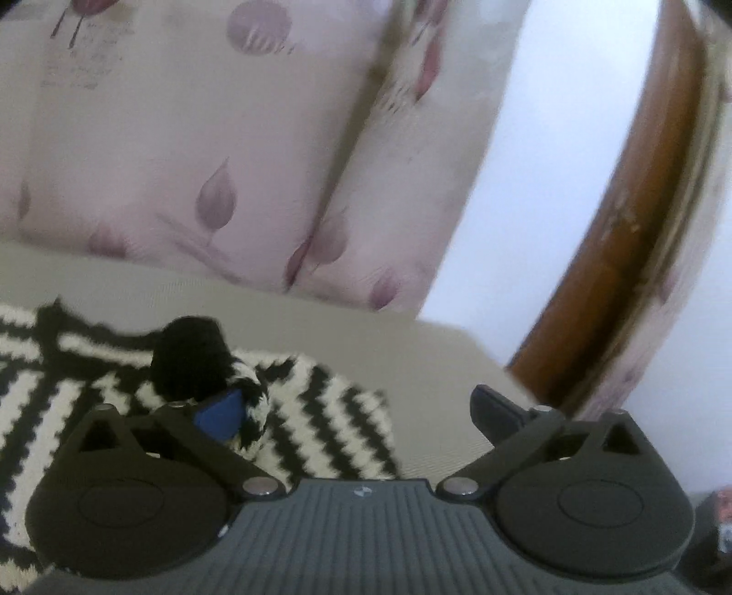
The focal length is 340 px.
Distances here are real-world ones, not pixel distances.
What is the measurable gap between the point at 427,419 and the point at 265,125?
16.31 inches

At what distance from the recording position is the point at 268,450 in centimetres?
23.9

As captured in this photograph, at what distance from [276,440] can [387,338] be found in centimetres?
30.7

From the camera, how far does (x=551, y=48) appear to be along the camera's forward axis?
0.419m

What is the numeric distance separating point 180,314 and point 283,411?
0.567 feet

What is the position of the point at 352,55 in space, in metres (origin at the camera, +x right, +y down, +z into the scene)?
(-0.012, -0.316, 0.350)

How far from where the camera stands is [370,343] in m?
0.499

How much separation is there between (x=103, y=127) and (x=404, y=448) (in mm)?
504

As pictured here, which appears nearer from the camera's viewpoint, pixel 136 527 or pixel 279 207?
pixel 136 527

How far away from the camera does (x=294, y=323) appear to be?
0.454 m

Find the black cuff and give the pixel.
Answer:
(192, 357)

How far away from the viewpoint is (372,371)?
0.437m

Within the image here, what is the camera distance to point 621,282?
920mm

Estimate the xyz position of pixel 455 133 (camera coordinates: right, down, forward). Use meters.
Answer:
(0.137, -0.250, 0.446)

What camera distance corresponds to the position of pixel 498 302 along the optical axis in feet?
2.384

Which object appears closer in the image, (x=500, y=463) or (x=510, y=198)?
(x=500, y=463)

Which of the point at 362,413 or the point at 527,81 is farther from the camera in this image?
the point at 527,81

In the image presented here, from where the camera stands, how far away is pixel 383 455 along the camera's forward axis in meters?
0.288
